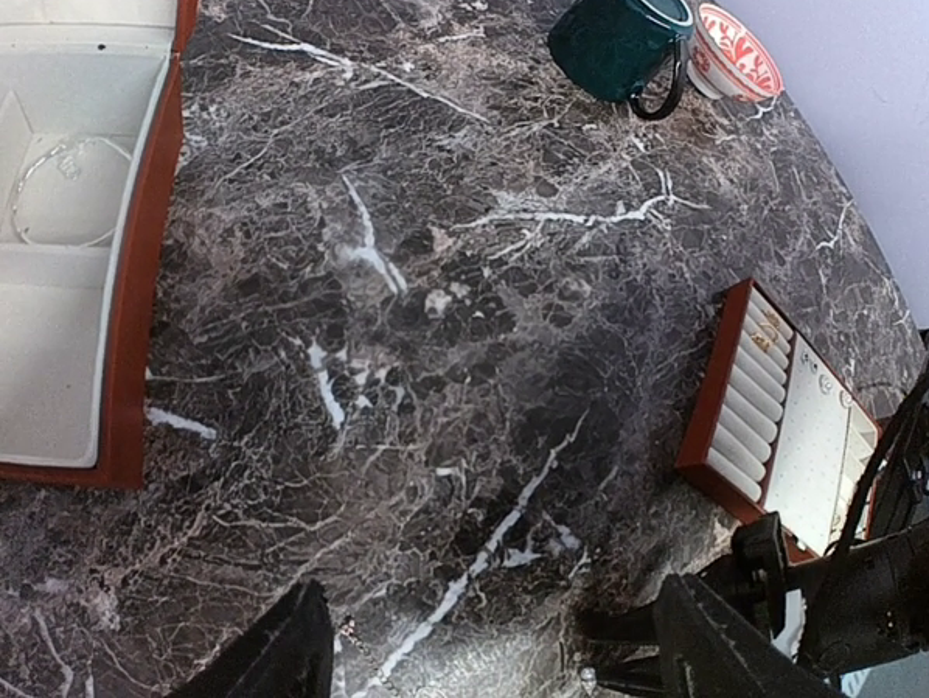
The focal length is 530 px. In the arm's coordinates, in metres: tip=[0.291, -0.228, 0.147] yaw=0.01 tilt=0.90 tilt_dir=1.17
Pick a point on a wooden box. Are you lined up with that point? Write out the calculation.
Wooden box: at (95, 22)
Going straight down, the gripper lands at: (353, 565)
Gap right in the picture ≈ -0.155 m
Gap up in the picture ≈ 0.203 m
Picture right, in the arm's axes = (cos(yaw), sin(yaw)) = (cos(0.01), sin(0.01)) = (1.000, 0.010)
Picture up, in the arm's axes = (-sin(yaw), cos(yaw)) = (-0.010, 1.000)
Move = gap right × picture right + gap up × picture up = -0.155 × (1.000, 0.010) + 0.203 × (-0.010, 1.000) = (-0.157, 0.201) m
New position = tip + move = (0.291, -0.228) + (-0.157, 0.201) = (0.134, -0.027) m
Length of the move = √((-0.157)² + 0.201²) = 0.255 m
Lined up (within 0.02 m)? 0.255 ≥ 0.02, so no
